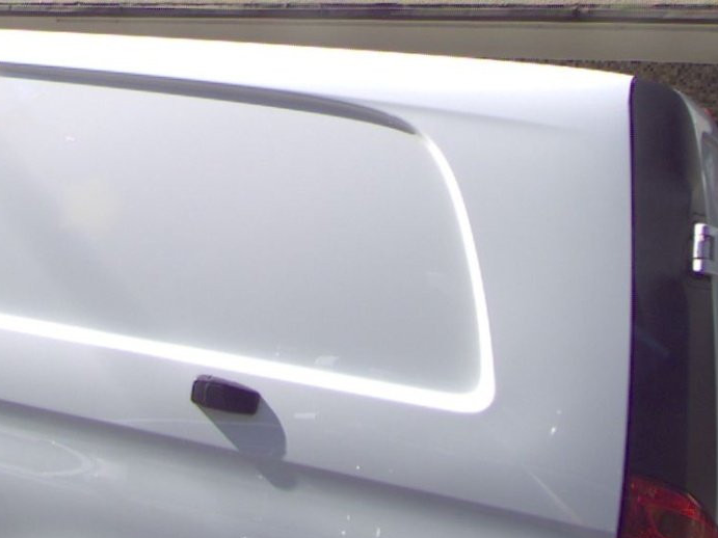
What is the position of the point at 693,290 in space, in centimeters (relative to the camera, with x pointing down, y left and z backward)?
(3, -47, -157)

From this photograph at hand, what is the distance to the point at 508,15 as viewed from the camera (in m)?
6.66

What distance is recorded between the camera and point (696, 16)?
20.5ft

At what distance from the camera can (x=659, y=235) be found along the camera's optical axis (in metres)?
1.60

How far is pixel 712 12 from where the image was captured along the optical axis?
623 centimetres

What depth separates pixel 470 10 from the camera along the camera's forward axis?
6808 mm

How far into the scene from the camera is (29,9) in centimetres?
817

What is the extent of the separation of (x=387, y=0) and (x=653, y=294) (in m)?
7.02

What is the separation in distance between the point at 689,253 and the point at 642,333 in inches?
5.1

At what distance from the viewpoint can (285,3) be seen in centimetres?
858

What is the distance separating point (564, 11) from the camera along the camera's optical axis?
6507 mm

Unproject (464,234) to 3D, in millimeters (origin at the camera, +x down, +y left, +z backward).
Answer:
(-56, -165, -1706)

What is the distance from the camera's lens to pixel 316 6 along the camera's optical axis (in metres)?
8.47

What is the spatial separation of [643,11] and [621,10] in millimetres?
144

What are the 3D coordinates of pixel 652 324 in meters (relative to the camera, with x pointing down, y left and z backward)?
(0.07, -0.42, -1.57)
